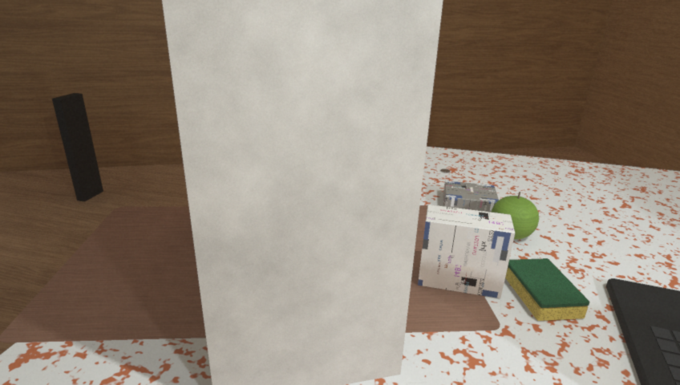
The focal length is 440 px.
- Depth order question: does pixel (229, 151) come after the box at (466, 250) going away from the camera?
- nope
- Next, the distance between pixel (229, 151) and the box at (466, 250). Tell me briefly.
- About 313 millimetres, straight-line.
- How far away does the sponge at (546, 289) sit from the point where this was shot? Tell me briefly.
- 481 millimetres, roughly.
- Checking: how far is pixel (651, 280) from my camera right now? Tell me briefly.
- That's 545 millimetres.
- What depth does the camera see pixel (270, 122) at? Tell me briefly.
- Approximately 275 millimetres.
